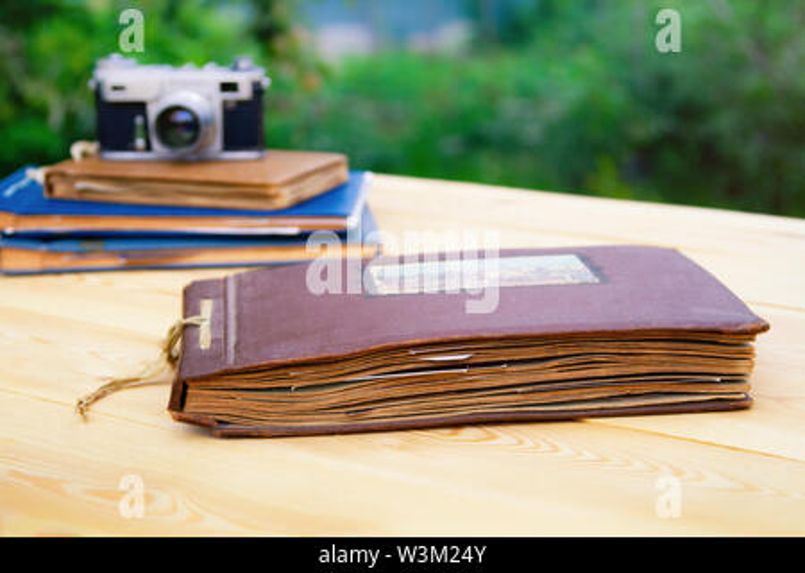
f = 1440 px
Next, the distance between the vintage film camera located at 179,110 and the point at 430,298. I need it in millimetres. Leave out the unit.
360
So how far away from us is the vintage film camera in this picture? I need it in millimetres. Leave out the unit.
1092
Of the point at 401,360 and the point at 267,179, which sits deeper in the scene?
point at 267,179
For this image, determine the depth of the white label on album cover. I need it in millimetres. Leave out the unit.
853
What depth does the camera see the point at 430,298 at? I need it in millimetres. Leave out the unit.
817
